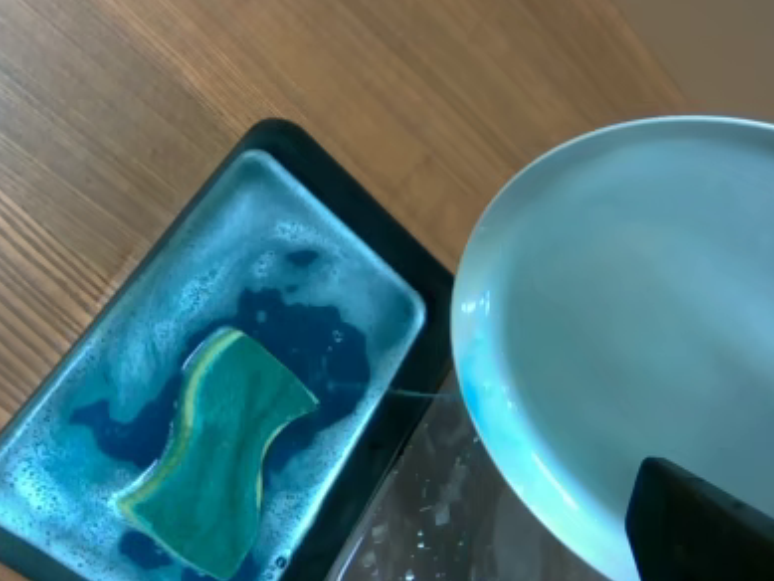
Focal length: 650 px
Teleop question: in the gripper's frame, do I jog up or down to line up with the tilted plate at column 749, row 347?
It's down in the gripper's frame.

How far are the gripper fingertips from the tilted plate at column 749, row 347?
The tilted plate at column 749, row 347 is 0.187 meters away.

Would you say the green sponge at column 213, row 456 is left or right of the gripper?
Confirmed: left.

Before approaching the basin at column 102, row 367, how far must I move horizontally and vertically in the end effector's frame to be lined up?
Shift 0.111 meters left and 0.128 meters down.

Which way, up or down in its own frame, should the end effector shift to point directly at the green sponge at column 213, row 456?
It's down.

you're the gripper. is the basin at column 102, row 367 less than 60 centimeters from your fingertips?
yes

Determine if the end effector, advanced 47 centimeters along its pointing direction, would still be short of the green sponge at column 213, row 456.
no

